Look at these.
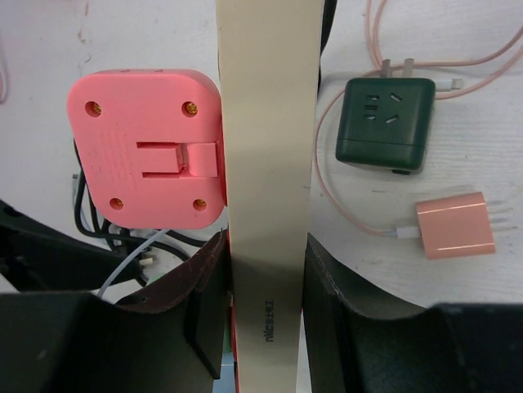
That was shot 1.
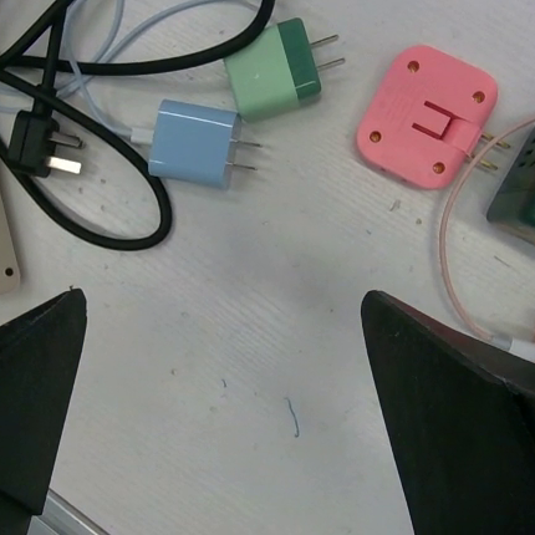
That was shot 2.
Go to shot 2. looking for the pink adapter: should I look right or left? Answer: Right.
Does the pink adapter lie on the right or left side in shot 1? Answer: Left.
